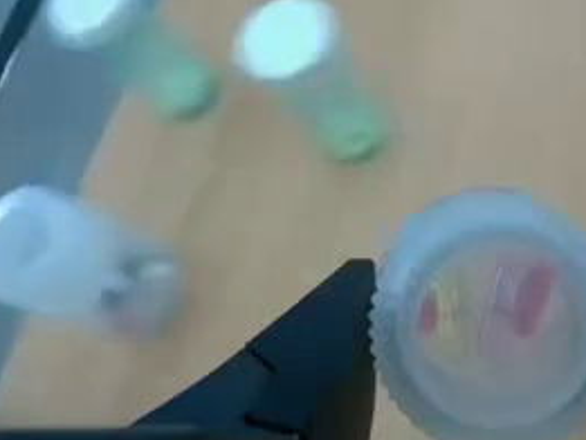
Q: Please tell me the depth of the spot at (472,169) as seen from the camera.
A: 232 millimeters
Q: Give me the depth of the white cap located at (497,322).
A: 86 millimeters
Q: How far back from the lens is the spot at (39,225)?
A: 215 millimeters
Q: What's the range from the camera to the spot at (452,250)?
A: 88 millimeters
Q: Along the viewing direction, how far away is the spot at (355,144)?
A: 243 millimeters
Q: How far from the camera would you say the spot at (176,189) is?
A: 274 millimeters
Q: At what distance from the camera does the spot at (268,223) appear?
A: 255 millimeters
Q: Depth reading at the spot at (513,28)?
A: 242 millimeters
